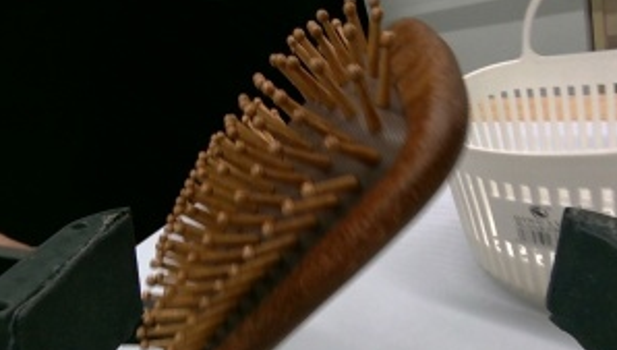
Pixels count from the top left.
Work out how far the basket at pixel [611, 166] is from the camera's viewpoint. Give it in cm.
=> Around 17.9 cm
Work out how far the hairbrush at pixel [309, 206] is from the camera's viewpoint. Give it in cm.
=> Around 9.5 cm
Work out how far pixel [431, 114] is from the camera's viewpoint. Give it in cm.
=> Around 8.7 cm
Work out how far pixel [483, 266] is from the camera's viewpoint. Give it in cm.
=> Around 27.4 cm
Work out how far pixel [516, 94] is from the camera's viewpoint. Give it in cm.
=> Around 29.6 cm
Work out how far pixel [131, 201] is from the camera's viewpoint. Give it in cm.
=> Around 132.7 cm
